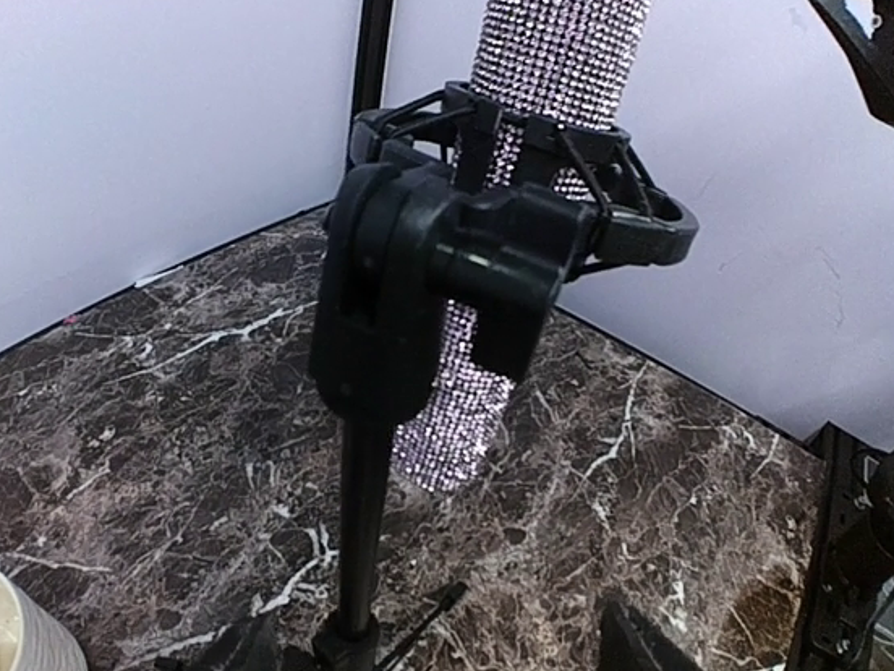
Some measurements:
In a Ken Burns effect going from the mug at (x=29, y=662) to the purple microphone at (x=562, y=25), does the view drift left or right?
right
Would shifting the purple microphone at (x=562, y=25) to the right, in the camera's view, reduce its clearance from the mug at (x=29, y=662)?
no
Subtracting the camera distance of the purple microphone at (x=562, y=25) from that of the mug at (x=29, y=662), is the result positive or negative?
positive
